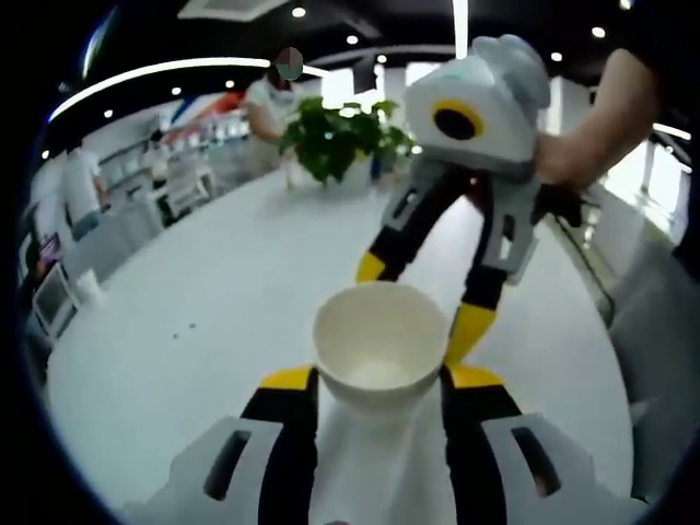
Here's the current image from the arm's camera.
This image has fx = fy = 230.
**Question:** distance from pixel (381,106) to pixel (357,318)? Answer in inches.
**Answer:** approx. 25.3 inches

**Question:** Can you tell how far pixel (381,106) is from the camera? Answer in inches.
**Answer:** approx. 21.8 inches

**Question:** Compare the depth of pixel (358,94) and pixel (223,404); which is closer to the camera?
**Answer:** pixel (223,404)

